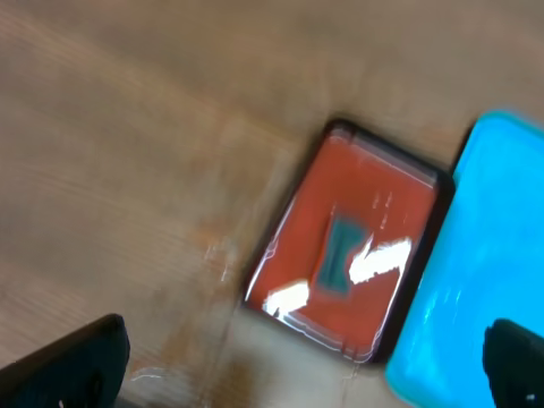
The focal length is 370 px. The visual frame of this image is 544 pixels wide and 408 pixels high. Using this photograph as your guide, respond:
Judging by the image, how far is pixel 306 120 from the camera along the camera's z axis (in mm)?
498

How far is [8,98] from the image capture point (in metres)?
0.485

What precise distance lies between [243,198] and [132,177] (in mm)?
137

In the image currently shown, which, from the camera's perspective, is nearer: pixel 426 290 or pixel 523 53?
pixel 426 290

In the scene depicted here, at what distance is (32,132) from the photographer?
0.475 m

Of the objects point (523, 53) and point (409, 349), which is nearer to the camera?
point (409, 349)

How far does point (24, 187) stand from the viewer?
457 millimetres

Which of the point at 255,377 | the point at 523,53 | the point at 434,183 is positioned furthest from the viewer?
the point at 523,53

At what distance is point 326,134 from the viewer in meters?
0.488

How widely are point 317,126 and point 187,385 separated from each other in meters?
0.352

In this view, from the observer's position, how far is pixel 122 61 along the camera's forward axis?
505 mm

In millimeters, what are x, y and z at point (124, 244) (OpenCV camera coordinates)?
(-170, 47, 446)

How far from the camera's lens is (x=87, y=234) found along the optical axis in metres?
0.447

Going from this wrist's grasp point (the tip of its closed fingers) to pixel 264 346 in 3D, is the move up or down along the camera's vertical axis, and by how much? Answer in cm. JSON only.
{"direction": "down", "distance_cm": 12.9}

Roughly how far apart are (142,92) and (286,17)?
23.2cm

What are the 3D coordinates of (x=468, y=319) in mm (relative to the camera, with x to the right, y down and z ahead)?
(248, 145, 439)

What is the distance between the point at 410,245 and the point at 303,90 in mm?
255

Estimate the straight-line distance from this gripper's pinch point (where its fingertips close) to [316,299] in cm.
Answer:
35.3

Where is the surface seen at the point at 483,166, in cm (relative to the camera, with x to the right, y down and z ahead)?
(29.9, -5.4, 49.2)

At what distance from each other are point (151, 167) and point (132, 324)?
18.6 cm

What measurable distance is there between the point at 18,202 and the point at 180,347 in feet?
0.827

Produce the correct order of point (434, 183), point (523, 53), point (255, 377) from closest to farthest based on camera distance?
point (255, 377)
point (434, 183)
point (523, 53)

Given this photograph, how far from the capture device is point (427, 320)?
0.437 metres

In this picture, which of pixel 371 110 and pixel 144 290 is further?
pixel 371 110

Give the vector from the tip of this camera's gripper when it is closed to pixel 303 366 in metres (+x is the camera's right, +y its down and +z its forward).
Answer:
(0.028, 0.153, 0.325)

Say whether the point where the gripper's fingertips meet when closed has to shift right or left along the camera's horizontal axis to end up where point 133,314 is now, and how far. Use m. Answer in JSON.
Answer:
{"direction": "left", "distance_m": 0.162}

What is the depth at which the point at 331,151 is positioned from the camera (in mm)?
484
